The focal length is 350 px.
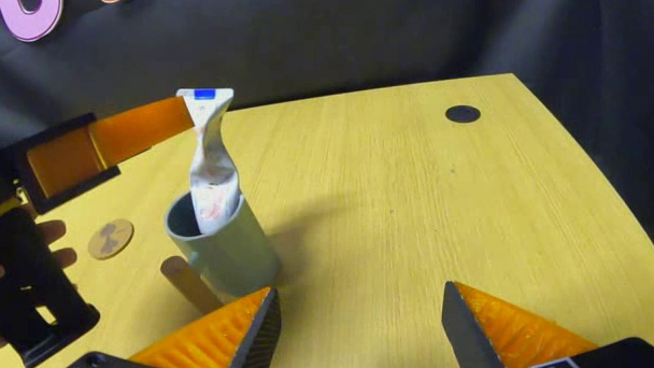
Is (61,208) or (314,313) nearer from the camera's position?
(314,313)

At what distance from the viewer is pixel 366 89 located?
2.118 ft

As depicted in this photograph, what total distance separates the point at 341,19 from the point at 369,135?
0.843 ft

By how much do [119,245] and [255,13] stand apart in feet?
1.61

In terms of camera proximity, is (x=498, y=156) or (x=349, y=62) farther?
(x=349, y=62)

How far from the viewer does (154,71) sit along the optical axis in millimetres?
628

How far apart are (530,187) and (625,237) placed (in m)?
0.13

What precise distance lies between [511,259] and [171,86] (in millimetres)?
697

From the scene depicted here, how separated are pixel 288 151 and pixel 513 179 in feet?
1.06

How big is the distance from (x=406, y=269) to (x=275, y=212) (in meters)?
0.18

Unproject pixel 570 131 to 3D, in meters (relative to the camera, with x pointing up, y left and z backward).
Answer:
(0.129, -0.590, -0.685)

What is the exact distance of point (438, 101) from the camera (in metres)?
0.55

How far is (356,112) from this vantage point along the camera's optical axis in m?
0.58

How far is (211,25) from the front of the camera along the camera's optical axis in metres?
0.56

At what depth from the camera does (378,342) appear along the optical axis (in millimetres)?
253

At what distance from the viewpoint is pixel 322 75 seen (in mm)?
642

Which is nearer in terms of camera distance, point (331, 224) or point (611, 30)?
point (331, 224)

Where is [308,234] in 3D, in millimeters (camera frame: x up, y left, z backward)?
(-62, 21, -374)

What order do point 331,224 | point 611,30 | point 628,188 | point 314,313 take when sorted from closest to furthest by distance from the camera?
point 314,313
point 331,224
point 611,30
point 628,188

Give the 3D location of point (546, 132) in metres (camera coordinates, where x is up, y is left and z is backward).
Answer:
(0.075, -0.309, -0.414)

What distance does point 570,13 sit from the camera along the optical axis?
49.9cm

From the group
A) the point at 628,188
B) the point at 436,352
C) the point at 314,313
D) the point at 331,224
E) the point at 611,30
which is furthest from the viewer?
the point at 628,188

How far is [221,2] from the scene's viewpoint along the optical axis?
531 mm
